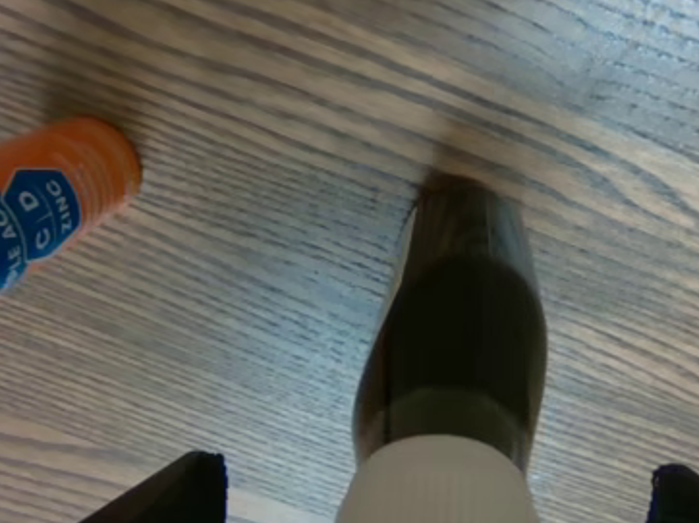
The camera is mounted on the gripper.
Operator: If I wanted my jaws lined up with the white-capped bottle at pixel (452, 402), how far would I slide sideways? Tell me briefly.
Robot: 0.003 m right, approximately.
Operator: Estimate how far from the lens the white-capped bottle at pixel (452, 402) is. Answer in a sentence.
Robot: The camera is 0.091 m from the white-capped bottle at pixel (452, 402).
